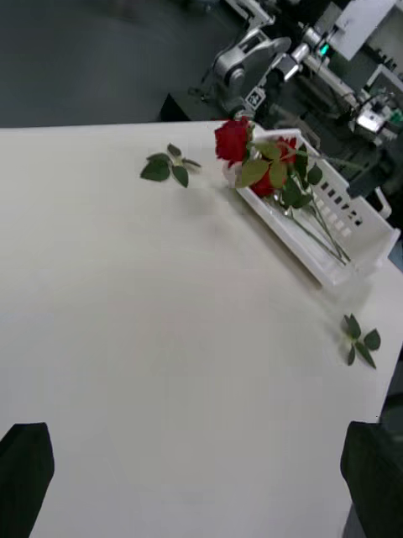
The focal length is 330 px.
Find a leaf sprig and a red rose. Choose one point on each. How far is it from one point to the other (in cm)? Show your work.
Leaf sprig: pixel (157, 166), depth ≈ 63.0 cm
Red rose: pixel (235, 133), depth ≈ 59.2 cm
Difference in the image plane ≈ 15.3 cm
Depth difference = 63.0 − 59.2 = 3.8 cm
Total distance = √(difference in the image plane² + depth difference²) = √(15.3² + 3.8²) = 15.8 cm
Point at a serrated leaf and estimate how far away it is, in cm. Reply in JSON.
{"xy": [373, 340], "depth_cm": 65.0}
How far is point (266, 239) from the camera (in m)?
0.69
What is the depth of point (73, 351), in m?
0.36
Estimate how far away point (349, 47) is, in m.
2.39
